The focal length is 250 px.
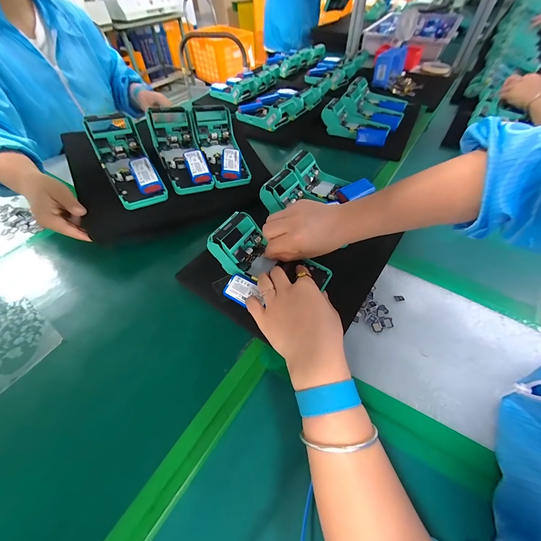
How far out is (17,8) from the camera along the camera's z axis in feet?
1.713

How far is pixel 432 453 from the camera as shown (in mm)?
256

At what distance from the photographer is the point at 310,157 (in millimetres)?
479

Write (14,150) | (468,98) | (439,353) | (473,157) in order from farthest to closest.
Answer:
1. (468,98)
2. (14,150)
3. (439,353)
4. (473,157)

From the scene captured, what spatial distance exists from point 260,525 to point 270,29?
1.984 meters

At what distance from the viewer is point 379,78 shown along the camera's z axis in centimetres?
86.1

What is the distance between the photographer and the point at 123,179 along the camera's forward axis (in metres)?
0.416

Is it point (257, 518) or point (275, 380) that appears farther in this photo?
point (275, 380)

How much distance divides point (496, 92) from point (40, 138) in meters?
1.243

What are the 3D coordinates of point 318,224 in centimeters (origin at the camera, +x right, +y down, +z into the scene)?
(6.1, -5.9, 31.3)

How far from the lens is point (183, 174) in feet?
1.464

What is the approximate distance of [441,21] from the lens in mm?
1293

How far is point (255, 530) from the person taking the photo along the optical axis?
0.228m

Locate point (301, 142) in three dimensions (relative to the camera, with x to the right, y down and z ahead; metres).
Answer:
(0.082, -0.342, 0.657)

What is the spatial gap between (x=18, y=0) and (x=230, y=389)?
2.942ft

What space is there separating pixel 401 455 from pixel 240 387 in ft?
0.601

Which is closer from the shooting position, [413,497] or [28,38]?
[413,497]

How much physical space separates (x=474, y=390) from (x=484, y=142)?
0.896 feet

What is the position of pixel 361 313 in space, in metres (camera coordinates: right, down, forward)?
(0.130, 0.061, 0.349)

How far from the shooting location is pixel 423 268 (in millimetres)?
405

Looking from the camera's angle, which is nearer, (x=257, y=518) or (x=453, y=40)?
(x=257, y=518)

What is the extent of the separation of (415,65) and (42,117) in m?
1.380

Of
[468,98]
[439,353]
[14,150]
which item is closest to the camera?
[439,353]
